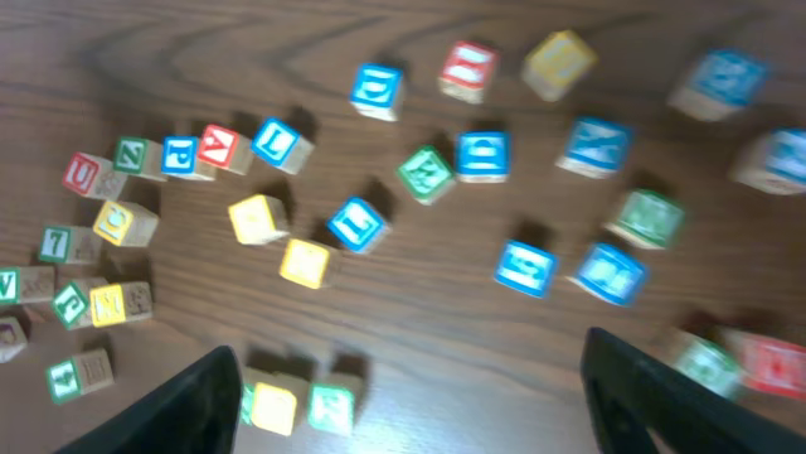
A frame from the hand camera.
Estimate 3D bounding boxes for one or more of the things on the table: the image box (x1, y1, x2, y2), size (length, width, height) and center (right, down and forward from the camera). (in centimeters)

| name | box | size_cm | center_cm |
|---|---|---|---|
| yellow letter block | [523, 30, 597, 102] | [3.9, 3.6, 3.1] | [11.0, -11.3, 29.4] |
| blue letter block | [456, 131, 510, 183] | [3.4, 3.2, 3.1] | [5.8, -4.8, 29.9] |
| yellow letter block | [229, 194, 288, 245] | [3.5, 3.4, 3.1] | [-11.1, -0.4, 32.5] |
| yellow letter block | [93, 201, 159, 247] | [3.3, 3.3, 3.1] | [-23.5, -0.4, 34.6] |

